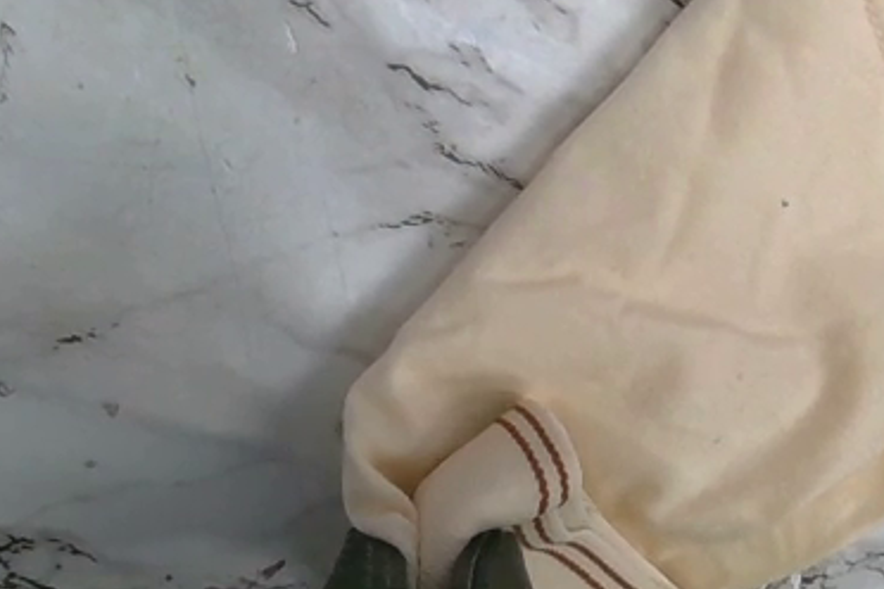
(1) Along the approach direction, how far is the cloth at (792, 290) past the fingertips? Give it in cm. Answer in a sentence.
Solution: The remaining forward travel before the fingers are even with the cloth at (792, 290) is 4.2 cm.
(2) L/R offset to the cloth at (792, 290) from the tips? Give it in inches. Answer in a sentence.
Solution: To be in line with the cloth at (792, 290), the fingertips should slide 2.4 in to the right.
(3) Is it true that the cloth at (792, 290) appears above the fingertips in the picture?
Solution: Yes.
